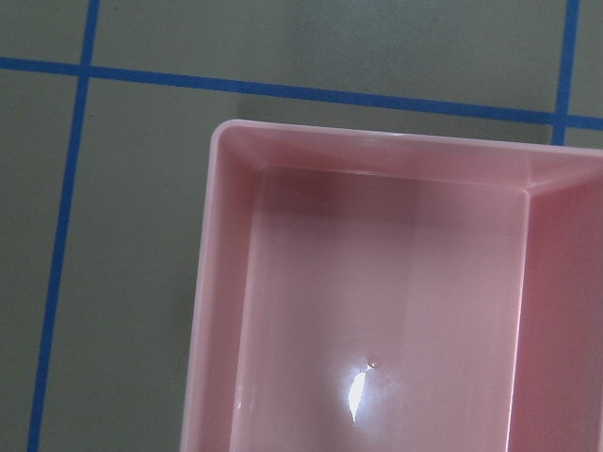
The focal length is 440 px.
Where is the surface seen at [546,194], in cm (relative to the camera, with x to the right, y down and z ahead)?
(18.7, -2.3, 33.3)

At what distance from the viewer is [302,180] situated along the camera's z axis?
36.6 cm

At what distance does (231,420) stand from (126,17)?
1.178 ft

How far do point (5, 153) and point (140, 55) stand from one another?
0.151 meters

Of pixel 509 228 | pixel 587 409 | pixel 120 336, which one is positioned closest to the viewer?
pixel 587 409

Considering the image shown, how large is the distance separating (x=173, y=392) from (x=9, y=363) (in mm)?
151

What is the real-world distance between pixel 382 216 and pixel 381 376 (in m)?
0.132

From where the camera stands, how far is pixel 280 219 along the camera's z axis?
0.367 meters

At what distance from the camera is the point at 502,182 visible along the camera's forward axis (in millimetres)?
343

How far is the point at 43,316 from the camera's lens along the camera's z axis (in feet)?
1.256

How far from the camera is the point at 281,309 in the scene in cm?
36.6

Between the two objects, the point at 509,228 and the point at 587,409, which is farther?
the point at 509,228

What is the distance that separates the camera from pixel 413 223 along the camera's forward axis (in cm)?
35.9

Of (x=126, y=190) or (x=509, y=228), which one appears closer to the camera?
(x=509, y=228)

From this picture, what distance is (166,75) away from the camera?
378 millimetres

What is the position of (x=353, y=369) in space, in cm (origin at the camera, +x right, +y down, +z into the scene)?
(4.2, 12.0, 36.1)

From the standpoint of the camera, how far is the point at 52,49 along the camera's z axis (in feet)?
1.269

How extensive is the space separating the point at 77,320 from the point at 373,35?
35.4 cm

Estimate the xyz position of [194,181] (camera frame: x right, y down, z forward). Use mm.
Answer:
(-93, -37, 375)

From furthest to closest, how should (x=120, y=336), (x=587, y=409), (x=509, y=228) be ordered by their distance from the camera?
(x=120, y=336)
(x=509, y=228)
(x=587, y=409)

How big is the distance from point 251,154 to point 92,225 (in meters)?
0.163

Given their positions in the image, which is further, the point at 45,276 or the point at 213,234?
the point at 45,276

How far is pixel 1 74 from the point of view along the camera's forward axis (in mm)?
390
